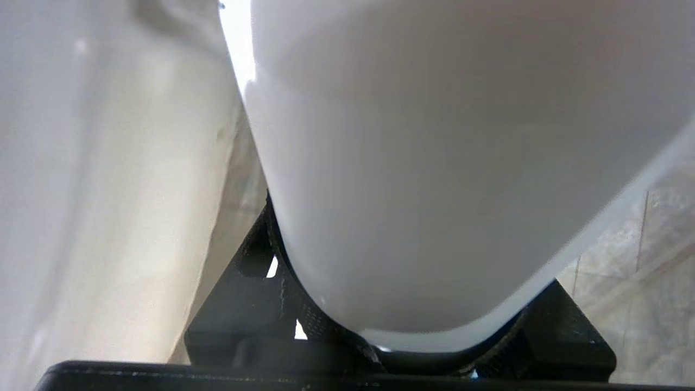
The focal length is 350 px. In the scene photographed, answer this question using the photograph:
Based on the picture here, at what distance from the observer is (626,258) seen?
491 millimetres

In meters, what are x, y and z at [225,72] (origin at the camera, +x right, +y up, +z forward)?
(-0.171, 0.170, 0.479)

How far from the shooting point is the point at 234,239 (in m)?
0.514

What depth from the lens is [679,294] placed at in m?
0.477

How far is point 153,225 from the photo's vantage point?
414 mm

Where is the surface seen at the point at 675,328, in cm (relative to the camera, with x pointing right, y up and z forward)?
(44.5, -18.1, 47.0)

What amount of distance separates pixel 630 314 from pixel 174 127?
2.121 ft

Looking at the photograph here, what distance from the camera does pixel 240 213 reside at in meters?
0.518

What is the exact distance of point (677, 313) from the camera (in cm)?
47.3

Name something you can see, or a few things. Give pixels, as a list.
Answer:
- white bottle (424, 162)

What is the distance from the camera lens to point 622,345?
47.3 centimetres

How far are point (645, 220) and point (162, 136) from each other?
0.660m

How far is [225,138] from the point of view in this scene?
0.505 m

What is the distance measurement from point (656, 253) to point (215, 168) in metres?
0.638
